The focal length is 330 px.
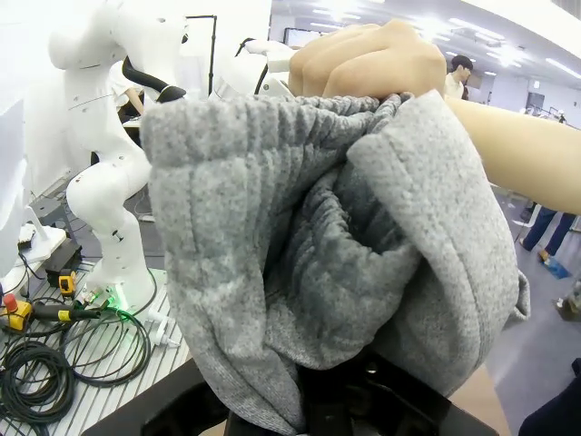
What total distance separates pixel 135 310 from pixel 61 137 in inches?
121.16

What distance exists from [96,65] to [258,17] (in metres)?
3.465

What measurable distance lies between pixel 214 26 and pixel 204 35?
0.104m

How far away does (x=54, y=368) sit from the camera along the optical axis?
54.6cm

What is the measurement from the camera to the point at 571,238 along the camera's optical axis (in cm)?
319.9

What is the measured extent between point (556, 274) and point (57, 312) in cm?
365.1

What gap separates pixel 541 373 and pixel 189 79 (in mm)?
3226

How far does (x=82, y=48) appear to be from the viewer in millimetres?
468

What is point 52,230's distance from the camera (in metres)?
0.903

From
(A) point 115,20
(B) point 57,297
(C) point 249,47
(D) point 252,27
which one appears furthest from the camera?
(D) point 252,27

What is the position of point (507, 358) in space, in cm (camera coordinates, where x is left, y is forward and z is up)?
(-134.4, 161.3, -81.5)

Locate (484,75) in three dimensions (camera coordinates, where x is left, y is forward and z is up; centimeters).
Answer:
(-364.0, 499.3, 284.6)

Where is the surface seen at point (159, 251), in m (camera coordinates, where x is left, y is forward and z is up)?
(0.934, 2.200, -0.172)

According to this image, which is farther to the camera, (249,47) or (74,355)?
(249,47)

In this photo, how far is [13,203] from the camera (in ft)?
2.122

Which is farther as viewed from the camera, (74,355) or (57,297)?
(57,297)

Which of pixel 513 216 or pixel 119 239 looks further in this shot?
pixel 513 216

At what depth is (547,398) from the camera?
1.307 metres

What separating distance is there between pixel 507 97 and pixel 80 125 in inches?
273.68

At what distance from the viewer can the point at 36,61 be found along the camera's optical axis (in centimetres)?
197.0

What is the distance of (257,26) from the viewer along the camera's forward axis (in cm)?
333.1

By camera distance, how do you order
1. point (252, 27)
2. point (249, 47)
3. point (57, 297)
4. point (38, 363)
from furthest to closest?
point (252, 27) > point (249, 47) > point (57, 297) > point (38, 363)

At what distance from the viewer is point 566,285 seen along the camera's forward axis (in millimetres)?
2293
